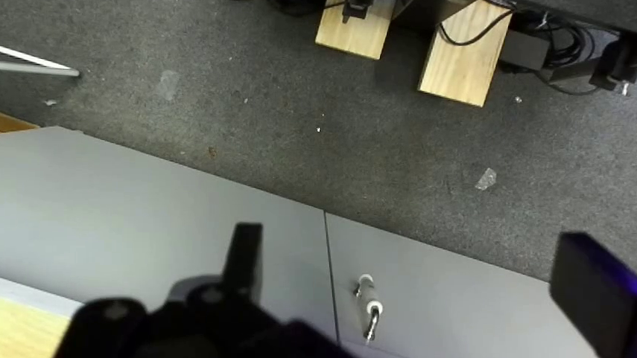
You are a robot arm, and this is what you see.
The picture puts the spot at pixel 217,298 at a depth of 4.7 inches.
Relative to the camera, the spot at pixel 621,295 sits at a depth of 5.0 inches.
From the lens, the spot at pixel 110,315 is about 4.3 inches away.
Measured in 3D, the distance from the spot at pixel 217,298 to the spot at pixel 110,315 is 0.9 inches.
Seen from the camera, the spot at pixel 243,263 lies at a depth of 5.5 inches.
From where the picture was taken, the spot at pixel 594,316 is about 5.4 inches away.
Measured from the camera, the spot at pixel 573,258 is 5.9 inches away.
